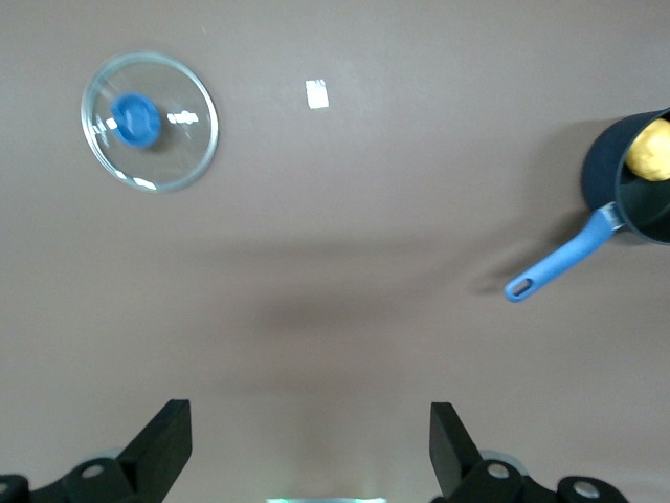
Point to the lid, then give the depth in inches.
x=150, y=121, 19 inches
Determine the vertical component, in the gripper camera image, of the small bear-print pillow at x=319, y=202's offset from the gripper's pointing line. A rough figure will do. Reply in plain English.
I don't see a small bear-print pillow.
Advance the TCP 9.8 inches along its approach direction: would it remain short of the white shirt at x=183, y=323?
I can't tell, because I don't see any white shirt.
